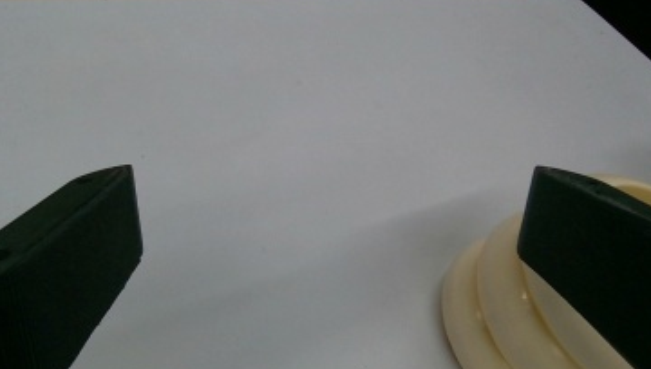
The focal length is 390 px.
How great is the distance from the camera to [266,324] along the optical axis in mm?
197

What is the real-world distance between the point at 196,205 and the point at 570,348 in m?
0.186

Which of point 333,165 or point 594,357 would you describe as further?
point 333,165

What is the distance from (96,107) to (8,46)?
0.075 meters

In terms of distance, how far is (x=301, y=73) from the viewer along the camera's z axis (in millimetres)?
304

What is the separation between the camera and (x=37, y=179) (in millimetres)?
199

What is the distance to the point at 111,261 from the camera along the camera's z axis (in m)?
0.074

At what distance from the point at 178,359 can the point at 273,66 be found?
0.212 meters

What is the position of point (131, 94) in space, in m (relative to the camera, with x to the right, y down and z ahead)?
(-0.126, -0.058, 0.246)

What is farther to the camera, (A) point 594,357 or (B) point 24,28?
(B) point 24,28

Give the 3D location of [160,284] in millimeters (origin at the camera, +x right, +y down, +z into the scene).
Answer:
(-82, 50, 191)

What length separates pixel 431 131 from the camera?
31.2cm

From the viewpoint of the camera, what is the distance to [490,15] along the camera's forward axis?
1.468 feet

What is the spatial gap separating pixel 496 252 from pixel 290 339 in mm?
109

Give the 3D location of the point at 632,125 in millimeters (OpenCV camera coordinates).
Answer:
(306, -59, 407)

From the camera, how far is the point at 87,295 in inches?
2.64

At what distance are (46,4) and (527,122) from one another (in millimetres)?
397

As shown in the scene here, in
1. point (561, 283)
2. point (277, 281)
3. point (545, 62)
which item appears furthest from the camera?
point (545, 62)

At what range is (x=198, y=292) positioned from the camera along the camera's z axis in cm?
19.5

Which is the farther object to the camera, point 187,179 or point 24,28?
point 24,28

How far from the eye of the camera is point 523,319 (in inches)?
6.76

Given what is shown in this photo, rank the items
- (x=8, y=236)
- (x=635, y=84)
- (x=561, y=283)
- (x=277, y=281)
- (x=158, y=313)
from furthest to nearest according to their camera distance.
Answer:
(x=635, y=84) → (x=277, y=281) → (x=158, y=313) → (x=561, y=283) → (x=8, y=236)

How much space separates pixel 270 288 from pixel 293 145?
9.9 cm
